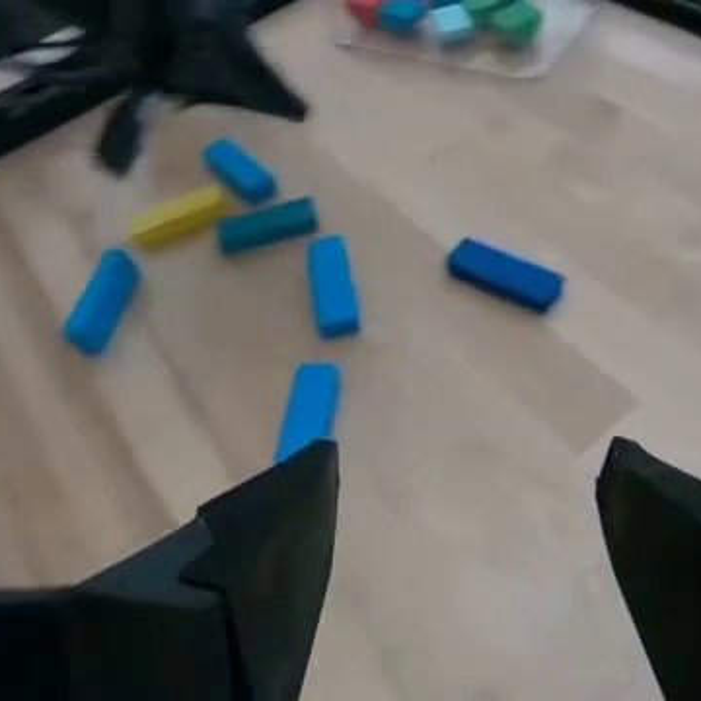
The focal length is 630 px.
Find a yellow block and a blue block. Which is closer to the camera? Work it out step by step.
Yellow block: pixel (193, 211), depth ≈ 47.2 cm
Blue block: pixel (518, 281), depth ≈ 38.5 cm
Depths: 38.5 < 47.2
Closer: blue block
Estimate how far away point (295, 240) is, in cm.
45.7
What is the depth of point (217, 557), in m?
0.064
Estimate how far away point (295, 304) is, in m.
0.422
